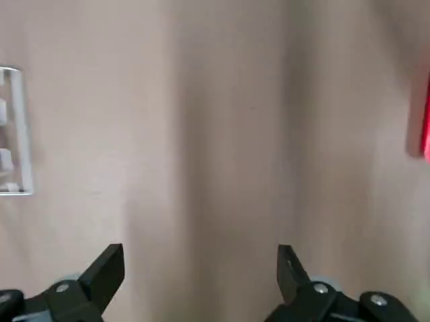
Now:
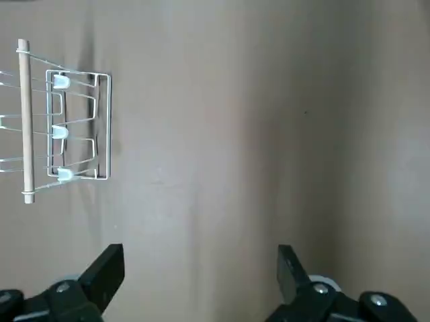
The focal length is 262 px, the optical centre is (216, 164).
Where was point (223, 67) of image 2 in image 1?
[157, 60]
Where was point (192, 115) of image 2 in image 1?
[126, 115]
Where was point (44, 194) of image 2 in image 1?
out of view
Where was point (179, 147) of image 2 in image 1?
[113, 152]
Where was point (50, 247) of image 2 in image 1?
out of view
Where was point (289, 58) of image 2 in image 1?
[231, 48]
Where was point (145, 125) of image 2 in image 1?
[71, 129]
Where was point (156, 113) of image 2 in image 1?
[83, 115]
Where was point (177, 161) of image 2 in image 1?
[112, 167]
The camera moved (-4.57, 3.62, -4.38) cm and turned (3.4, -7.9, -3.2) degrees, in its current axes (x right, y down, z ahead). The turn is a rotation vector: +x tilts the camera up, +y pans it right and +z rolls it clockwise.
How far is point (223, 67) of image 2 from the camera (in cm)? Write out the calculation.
Match in image 1: (157, 60)
Lens distortion: small
Corrected for the turn = (157, 60) rotated by (-3.4, 7.9, 3.2) degrees = (200, 77)
Disparity in x = 200 − 223 = -23 px
Pixels from centre = 200 − 216 = -16 px
Depth = (focal length × move right − pixels from centre × move ahead) / disparity = (262 × (-4.57) − (-16) × (-4.38)) / (-23) = (-1197.34 − 70.08) / (-23) = -1267.42 / (-23) = 55.1 cm
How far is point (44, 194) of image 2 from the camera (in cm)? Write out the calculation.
Match in image 1: out of view, so can't triangulate
Depth ≈ 59.2 cm
